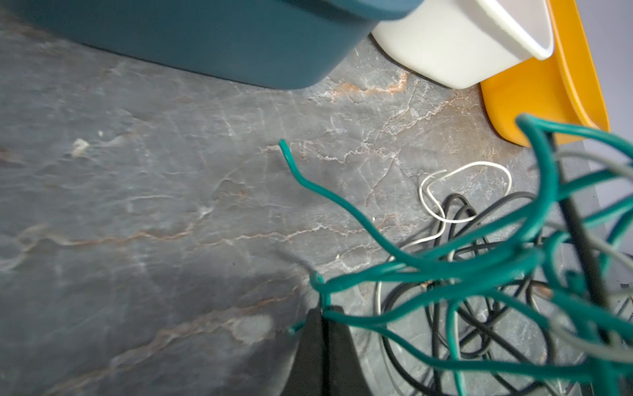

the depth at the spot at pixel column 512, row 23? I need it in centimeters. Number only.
12.8
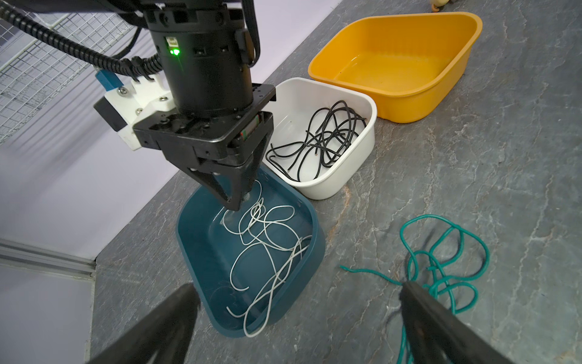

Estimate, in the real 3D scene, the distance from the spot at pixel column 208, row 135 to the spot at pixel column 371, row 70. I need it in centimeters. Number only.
39.8
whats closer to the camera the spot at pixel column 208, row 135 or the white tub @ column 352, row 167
spot at pixel column 208, row 135
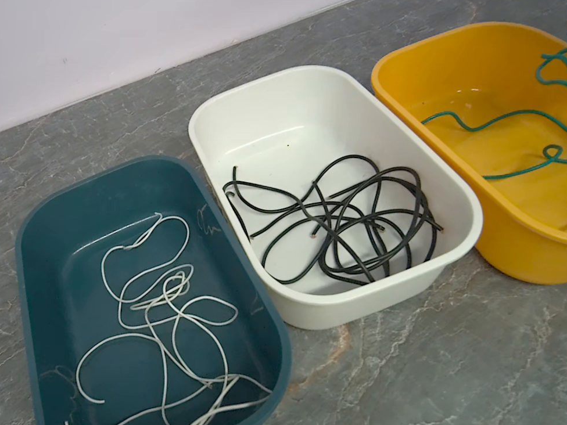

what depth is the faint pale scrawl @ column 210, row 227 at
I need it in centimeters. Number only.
32.6
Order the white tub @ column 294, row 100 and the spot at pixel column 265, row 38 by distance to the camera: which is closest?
white tub @ column 294, row 100
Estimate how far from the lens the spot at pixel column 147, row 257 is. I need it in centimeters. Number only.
35.4
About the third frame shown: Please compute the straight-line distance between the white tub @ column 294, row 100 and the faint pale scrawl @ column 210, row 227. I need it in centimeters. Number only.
18.4
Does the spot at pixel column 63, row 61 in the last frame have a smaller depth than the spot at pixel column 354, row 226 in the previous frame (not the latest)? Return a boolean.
false
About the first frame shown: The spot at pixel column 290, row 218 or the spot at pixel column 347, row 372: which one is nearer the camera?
spot at pixel column 347, row 372
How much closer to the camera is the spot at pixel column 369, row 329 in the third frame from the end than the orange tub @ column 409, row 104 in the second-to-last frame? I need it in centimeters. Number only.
15.3
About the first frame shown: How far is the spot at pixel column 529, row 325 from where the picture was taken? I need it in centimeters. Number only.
21.7
